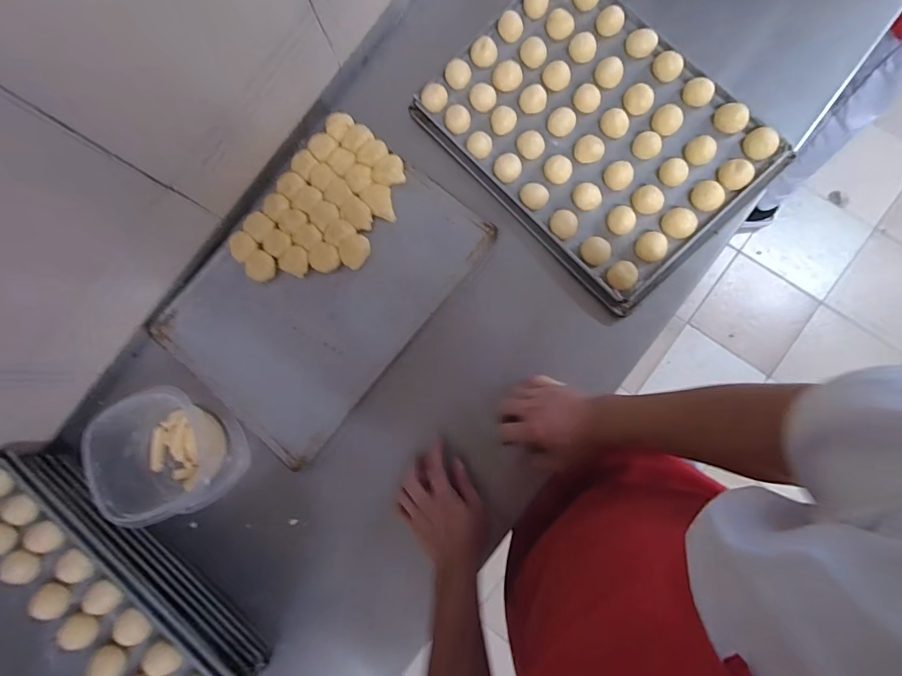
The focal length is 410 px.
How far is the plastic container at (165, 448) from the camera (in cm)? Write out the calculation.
Endpoints: (80, 455), (250, 455)
Real size ≈ 24.0 cm
Size in pixels = 250 - 80 = 170 px
Depth = focal length * real size / size in pixels = 410 * 24.0 / 170 = 57.9 cm
